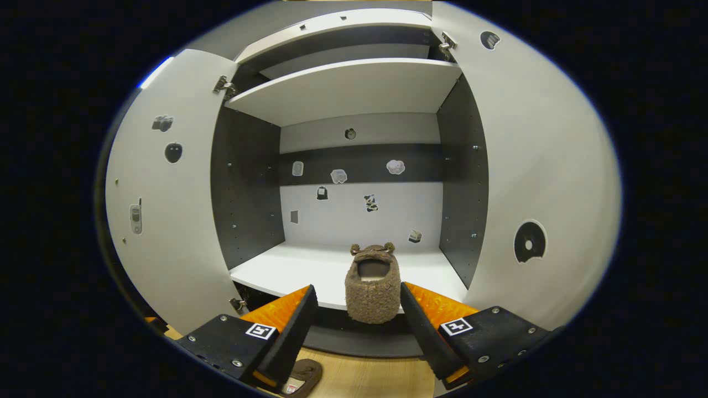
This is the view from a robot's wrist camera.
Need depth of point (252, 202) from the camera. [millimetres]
415 mm
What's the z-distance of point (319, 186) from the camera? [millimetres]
534 mm
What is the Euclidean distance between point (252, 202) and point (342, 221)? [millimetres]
274 mm
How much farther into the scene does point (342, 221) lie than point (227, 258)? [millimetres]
230 mm
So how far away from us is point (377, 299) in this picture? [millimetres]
172 mm
